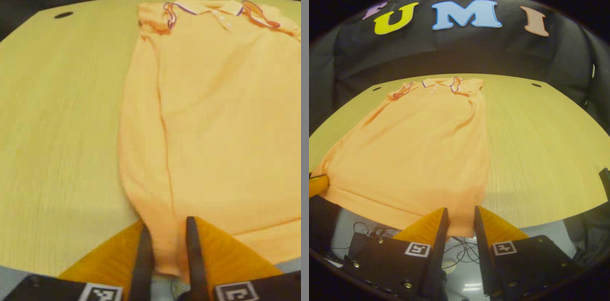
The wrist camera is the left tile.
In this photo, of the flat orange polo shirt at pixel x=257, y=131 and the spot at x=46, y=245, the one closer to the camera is the spot at x=46, y=245.
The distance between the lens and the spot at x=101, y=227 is seventeen centimetres.
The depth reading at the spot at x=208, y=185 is eighteen centimetres.
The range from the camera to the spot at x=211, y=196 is seventeen centimetres.
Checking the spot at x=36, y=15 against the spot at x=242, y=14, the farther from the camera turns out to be the spot at x=36, y=15.
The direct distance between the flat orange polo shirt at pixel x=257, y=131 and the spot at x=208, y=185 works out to eight centimetres.
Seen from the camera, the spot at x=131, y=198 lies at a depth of seventeen centimetres.
